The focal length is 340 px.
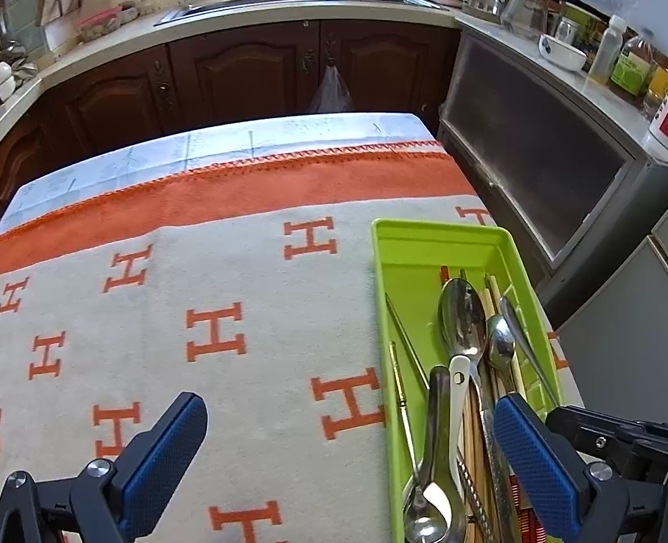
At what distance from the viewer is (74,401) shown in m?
0.200

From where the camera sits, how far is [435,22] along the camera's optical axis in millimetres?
691

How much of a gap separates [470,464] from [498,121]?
2.456 feet

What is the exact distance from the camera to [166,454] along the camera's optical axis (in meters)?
0.078

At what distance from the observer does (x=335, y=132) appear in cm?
42.4

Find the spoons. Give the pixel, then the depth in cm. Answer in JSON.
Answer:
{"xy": [462, 312], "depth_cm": 22.4}

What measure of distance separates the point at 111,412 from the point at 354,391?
0.183 meters

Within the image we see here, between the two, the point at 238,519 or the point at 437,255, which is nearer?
the point at 238,519

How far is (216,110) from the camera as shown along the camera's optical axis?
78.4 cm

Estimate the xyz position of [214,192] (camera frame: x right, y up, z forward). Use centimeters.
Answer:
(-12.5, 8.4, 33.9)

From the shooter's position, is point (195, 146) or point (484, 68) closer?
point (195, 146)

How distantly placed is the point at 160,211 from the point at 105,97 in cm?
62.9

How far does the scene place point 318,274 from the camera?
11.01 inches

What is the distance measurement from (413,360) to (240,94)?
2.633 ft

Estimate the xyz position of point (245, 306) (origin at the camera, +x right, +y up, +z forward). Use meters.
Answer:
(-0.069, -0.027, 0.259)

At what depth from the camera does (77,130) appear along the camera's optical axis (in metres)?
0.664

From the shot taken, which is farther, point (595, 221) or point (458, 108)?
point (458, 108)

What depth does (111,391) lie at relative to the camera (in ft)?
0.688

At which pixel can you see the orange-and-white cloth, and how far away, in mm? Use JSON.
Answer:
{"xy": [215, 334], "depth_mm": 243}
